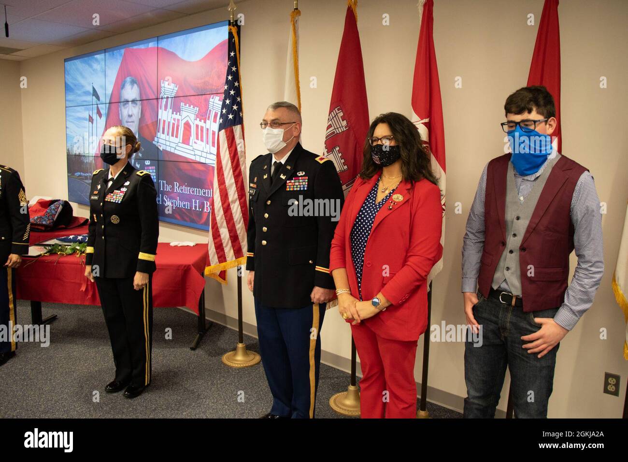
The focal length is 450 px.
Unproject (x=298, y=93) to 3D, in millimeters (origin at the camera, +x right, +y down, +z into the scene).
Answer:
(-103, -899, 2939)

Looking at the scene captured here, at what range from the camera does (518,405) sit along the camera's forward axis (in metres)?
1.78

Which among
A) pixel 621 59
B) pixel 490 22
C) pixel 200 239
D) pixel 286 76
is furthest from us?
pixel 200 239

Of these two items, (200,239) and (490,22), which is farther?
(200,239)

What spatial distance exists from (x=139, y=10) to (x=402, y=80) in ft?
8.86

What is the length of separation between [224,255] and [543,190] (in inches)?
89.2

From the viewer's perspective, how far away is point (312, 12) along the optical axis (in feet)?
10.5

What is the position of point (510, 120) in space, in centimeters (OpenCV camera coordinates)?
(75, -42, 171)

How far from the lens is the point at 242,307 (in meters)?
3.81

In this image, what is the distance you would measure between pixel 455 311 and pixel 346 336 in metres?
0.92

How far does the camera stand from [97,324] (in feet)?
13.7

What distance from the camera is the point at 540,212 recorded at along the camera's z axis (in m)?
1.66

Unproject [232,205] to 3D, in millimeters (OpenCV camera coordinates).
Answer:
(-587, -183, 3242)

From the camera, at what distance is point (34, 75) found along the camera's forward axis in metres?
6.62

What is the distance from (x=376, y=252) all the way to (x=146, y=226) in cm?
147

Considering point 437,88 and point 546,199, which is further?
point 437,88

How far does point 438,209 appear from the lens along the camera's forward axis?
187 cm

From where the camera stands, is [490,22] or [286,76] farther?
[286,76]

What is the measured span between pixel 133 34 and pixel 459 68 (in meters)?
3.77

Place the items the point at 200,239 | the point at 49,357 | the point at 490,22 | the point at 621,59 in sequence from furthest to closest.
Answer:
the point at 200,239, the point at 49,357, the point at 490,22, the point at 621,59

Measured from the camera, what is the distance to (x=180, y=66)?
4223mm

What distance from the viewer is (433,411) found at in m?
2.73

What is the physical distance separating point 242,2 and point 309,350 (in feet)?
9.54
